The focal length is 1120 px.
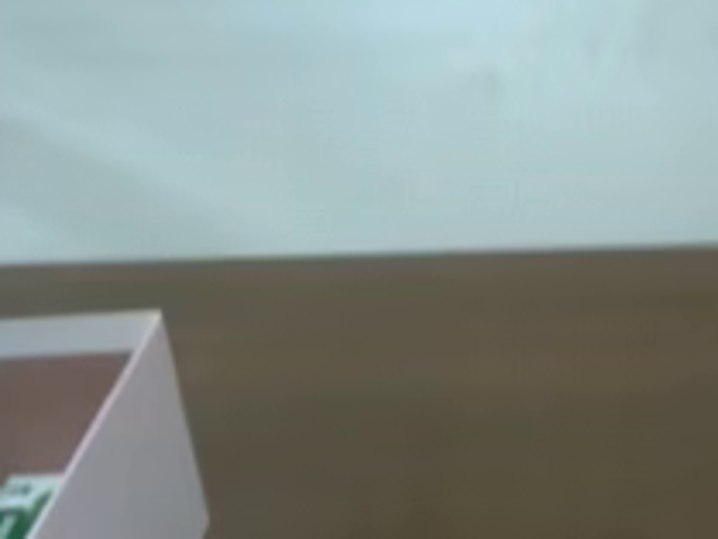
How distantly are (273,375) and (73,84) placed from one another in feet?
0.772

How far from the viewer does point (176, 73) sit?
647mm

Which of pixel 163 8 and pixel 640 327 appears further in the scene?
pixel 163 8

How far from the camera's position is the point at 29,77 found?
668mm

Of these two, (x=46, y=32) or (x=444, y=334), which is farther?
(x=46, y=32)

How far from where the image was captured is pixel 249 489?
46.1cm

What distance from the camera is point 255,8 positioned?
2.037 feet

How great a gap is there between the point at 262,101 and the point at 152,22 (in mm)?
75

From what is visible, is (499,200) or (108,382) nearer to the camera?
(108,382)

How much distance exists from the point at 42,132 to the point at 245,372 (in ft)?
0.750

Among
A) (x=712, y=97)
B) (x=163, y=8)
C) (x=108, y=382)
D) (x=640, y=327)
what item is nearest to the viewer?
(x=108, y=382)

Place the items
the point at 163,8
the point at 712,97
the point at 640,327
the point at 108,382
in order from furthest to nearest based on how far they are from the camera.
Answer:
the point at 163,8, the point at 712,97, the point at 640,327, the point at 108,382

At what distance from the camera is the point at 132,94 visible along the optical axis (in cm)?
65.8

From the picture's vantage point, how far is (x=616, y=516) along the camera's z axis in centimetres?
41.1

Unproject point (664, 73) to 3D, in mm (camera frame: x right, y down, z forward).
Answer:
(164, -105, 586)

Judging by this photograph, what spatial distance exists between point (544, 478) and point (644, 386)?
0.265ft

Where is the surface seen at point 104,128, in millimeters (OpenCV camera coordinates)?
(-149, -83, 672)

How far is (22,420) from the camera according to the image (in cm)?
42.1

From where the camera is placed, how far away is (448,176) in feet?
2.092

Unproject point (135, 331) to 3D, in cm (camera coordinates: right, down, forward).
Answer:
(-7.8, 2.2, 40.2)

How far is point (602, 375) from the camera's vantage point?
504mm

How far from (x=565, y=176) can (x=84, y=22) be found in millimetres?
287

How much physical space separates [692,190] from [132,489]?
37.5cm
